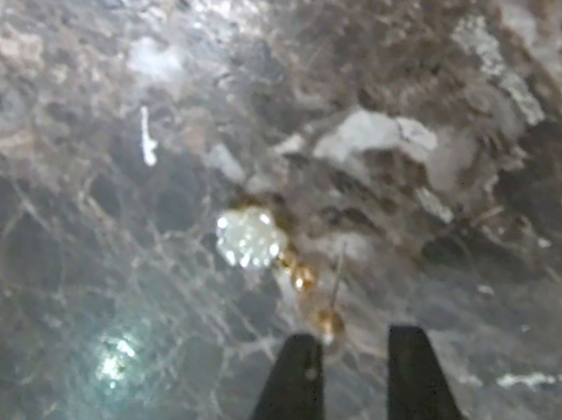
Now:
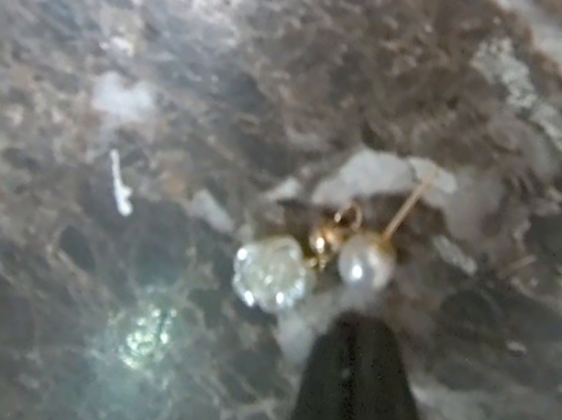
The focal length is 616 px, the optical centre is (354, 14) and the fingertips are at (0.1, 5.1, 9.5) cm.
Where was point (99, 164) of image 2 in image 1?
[130, 119]
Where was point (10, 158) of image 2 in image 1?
[52, 112]
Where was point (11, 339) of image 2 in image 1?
[39, 281]
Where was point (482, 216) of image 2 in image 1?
[458, 170]
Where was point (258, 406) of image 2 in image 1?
[258, 345]
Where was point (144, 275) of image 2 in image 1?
[163, 221]
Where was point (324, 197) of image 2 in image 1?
[324, 152]
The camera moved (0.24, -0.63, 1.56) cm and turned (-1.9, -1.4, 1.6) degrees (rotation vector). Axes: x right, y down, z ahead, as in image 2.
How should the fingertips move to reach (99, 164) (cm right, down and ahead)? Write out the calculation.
In image 1: (130, 119)
Lens distortion: small
With the camera's turn undone = (130, 119) rotated by (1.9, 1.4, -1.6) degrees = (151, 103)
Shift in y = 103 - 164 = -61 px
Pixels from centre = 103 - 14 = 89 px
Depth = (focal length · move down - pixels from centre · move ahead) / shift = (616 · (-0.63) - 89 · 1.56) / (-61) = (-388.08 - 138.84) / (-61) = -526.92 / (-61) = 8.6 cm
Right of the camera = (x - centre x) · depth / focal length = (99 - 354) · 8.6 / 616 = -3.6 cm
Down from the camera = (y - centre y) · depth / focal length = (164 - 14) · 8.6 / 616 = 2.1 cm
From the fingertips = (right, down, depth) - fingertips = (-3.6, 2.1, 8.6) - (0.1, 5.1, 9.5) = (-3.7, -3.0, -0.9) cm
Would closing now pinch that exact spot? no
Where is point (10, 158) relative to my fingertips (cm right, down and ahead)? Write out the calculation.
In image 1: (52, 112)
Lens distortion: small
With the camera's turn undone = (52, 112) rotated by (1.9, 1.4, -1.6) degrees = (74, 98)
Shift in x = 74 - 10 = 64 px
Pixels from centre = 74 - 354 = -280 px
Depth = (focal length · move right - pixels from centre · move ahead) / shift = (616 · 0.24 - (-280) · 1.56) / 64 = (147.84 - (-436.8)) / 64 = 584.64 / 64 = 9.1 cm
Right of the camera = (x - centre x) · depth / focal length = (10 - 354) · 9.1 / 616 = -5.1 cm
Down from the camera = (y - centre y) · depth / focal length = (158 - 14) · 9.1 / 616 = 2.1 cm
From the fingertips = (right, down, depth) - fingertips = (-5.1, 2.1, 9.1) - (0.1, 5.1, 9.5) = (-5.2, -3.0, -0.4) cm
Would closing now pinch that exact spot? no
